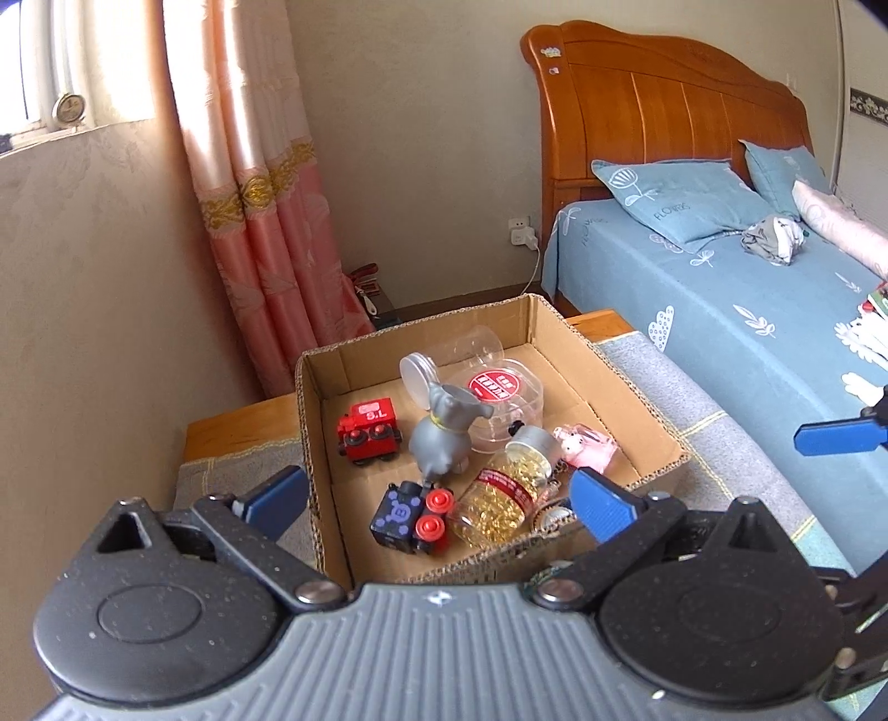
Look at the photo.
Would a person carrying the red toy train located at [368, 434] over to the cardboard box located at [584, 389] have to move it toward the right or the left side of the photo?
right
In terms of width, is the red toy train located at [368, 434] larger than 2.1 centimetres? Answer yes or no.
yes
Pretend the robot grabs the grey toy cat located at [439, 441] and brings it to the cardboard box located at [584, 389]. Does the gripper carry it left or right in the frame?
right
